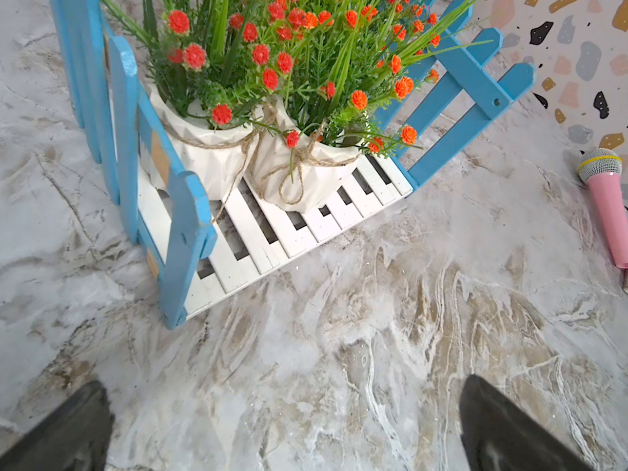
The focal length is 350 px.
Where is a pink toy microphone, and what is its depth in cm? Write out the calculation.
Pixel: (600, 169)
Edge pixels: (596, 148), (615, 265)
Span in the image = sqrt((615 - 596)^2 + (265 - 148)^2) = 119 px
True span: about 16.8 cm
Distance = focal length * true span / span in the image = 350 * 16.8 / 119 = 49.4 cm
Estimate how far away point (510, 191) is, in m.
0.471
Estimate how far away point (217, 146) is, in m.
0.238
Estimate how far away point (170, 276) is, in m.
0.194
